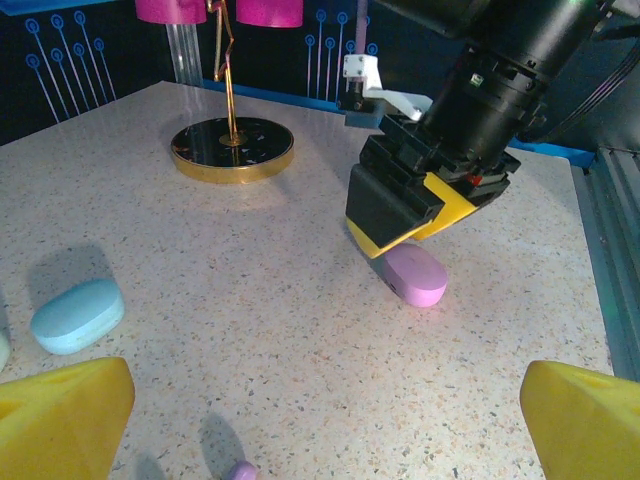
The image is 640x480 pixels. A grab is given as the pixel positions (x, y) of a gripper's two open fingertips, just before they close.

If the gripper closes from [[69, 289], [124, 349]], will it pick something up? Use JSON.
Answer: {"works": true}

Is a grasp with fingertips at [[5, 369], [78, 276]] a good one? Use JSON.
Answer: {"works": false, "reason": "slips"}

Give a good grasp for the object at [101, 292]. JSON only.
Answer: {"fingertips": [[27, 365], [121, 284]]}

